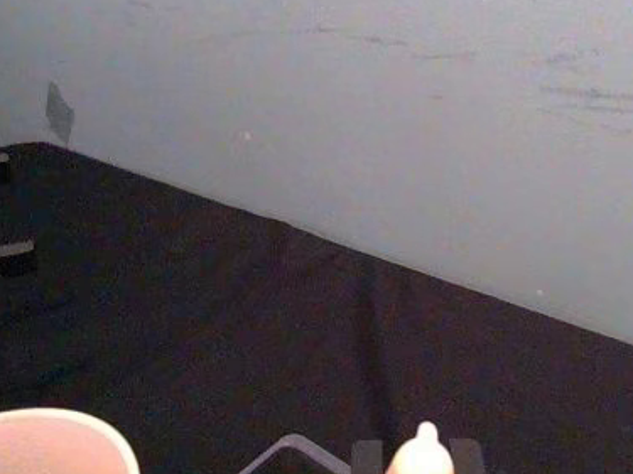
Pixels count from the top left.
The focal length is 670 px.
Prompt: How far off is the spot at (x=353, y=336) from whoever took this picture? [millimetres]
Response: roughly 449 mm

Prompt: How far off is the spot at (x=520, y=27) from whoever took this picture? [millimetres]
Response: roughly 388 mm

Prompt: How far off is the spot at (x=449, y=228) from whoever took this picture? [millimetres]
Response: roughly 487 mm

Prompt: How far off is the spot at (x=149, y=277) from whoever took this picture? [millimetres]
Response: roughly 549 mm

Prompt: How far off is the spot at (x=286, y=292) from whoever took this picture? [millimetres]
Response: roughly 506 mm

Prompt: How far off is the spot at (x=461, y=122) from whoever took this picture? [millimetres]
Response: roughly 443 mm

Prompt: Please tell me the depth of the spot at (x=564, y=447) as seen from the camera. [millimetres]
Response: roughly 346 mm

